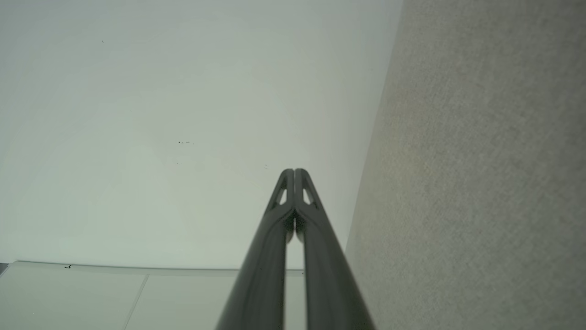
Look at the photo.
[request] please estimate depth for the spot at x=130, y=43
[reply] Depth: 19.7 inches.
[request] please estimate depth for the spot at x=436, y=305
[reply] Depth: 7.7 inches.
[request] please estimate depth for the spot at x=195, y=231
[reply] Depth: 31.2 inches.
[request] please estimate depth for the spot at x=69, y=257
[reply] Depth: 32.9 inches.
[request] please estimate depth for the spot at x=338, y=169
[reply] Depth: 26.3 inches.
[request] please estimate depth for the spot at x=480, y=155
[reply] Depth: 6.0 inches.
